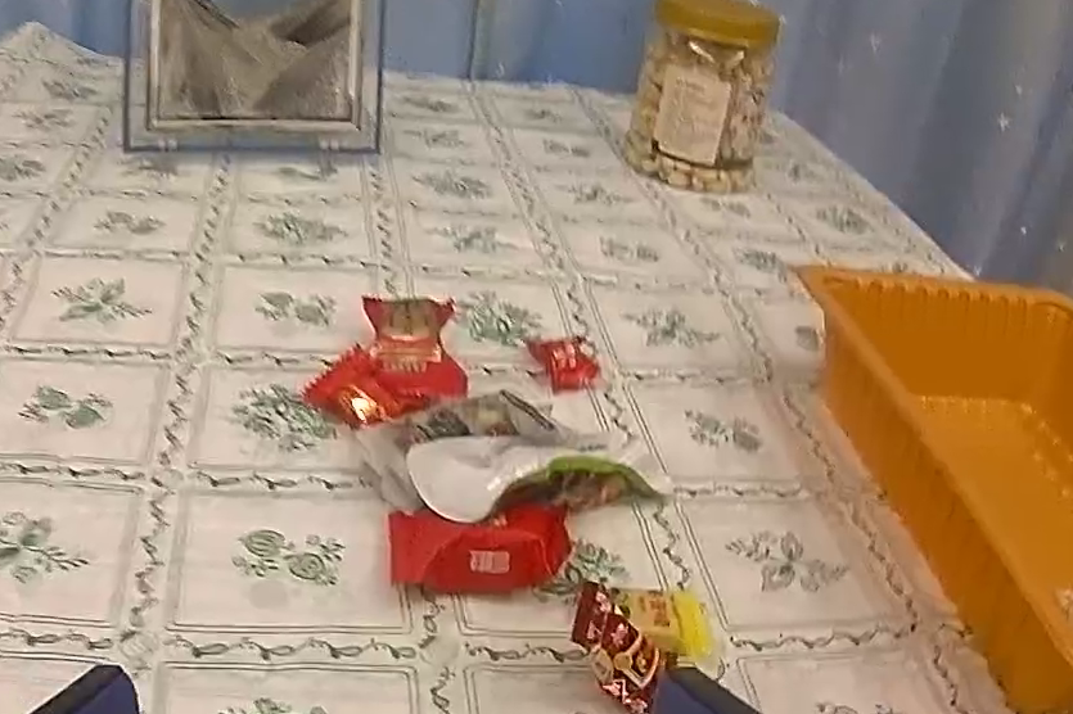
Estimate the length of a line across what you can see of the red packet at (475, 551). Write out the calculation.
Actual span ≈ 6.4 cm
Edge pixels: (389, 556), (570, 547)
Span in pixels = √((570 − 389)² + (556 − 547)²) = 181 px
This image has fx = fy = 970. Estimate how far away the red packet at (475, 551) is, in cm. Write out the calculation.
Depth = focal length × actual span / span in pixels = 970 × 6.4 / 181 = 34.3 cm
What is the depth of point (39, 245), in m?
0.501
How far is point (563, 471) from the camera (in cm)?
35.4
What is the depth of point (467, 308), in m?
0.497
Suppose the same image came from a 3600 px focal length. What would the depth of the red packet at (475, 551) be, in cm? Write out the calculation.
Depth = focal length × actual span / span in pixels = 3600 × 6.4 / 181 = 127.3 cm
